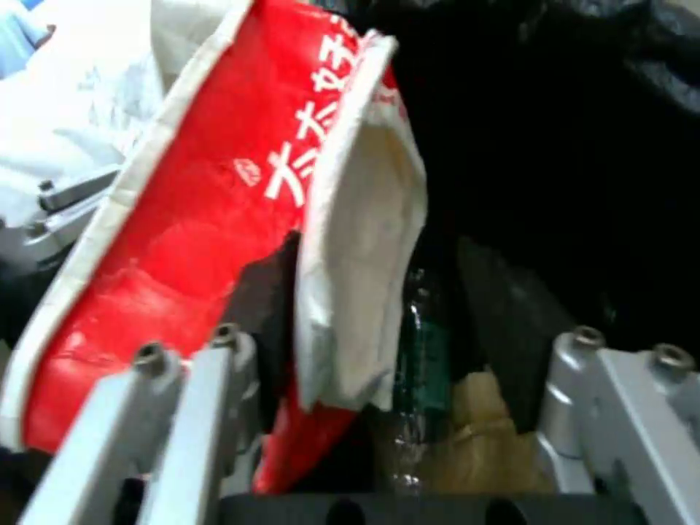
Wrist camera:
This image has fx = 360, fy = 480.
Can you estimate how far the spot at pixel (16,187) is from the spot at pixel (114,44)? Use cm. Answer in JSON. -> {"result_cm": 20.0}
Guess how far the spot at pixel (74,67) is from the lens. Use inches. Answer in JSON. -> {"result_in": 19.4}
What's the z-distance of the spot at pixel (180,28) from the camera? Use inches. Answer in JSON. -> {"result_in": 18.5}
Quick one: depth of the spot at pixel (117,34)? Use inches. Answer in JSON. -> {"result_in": 17.6}
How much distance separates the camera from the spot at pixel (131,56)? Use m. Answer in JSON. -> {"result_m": 0.437}
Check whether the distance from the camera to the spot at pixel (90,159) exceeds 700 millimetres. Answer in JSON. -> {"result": false}
